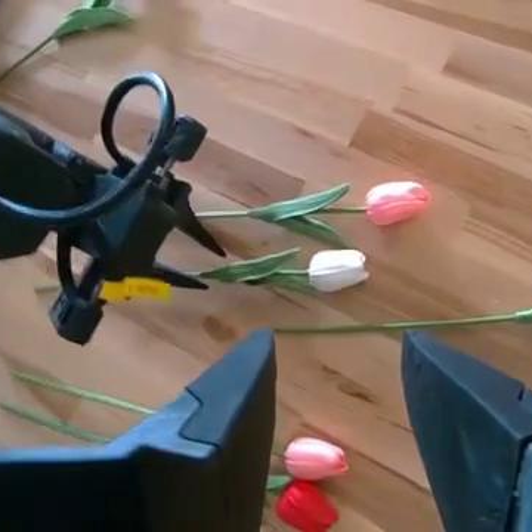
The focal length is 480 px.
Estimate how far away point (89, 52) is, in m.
0.510
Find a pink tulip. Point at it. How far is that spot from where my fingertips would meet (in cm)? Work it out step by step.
Where the fingertips would meet: at (350, 347), depth: about 10.9 cm
Pink tulip: at (315, 460), depth: about 35.7 cm
Forward = object depth - fingertip depth = 35.7 - 10.9 = 24.8 cm
Right of the fingertips: about -0.2 cm
Down from the fingertips: about 12.7 cm
Distance = sqrt(forward^2 + right^2 + down^2) = sqrt(24.8^2 + (-0.2)^2 + 12.7^2) = 27.9 cm
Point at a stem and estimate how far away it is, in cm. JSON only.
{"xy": [49, 39], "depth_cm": 52.3}
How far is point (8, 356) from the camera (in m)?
0.472
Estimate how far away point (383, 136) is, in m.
0.418
